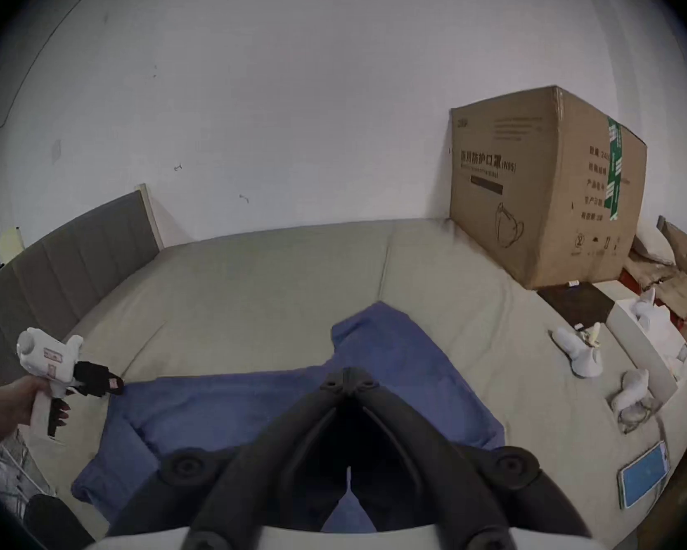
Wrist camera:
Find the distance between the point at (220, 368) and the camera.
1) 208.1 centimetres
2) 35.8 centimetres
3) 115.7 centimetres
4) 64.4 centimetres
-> 2
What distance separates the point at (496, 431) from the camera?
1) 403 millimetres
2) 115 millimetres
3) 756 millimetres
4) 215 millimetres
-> 4
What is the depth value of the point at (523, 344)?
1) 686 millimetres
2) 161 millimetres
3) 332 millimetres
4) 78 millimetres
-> 3
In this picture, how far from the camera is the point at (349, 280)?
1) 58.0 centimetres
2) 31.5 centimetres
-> 1
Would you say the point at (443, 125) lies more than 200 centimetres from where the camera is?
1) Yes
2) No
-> 2
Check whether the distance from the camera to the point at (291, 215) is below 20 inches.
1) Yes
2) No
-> 2
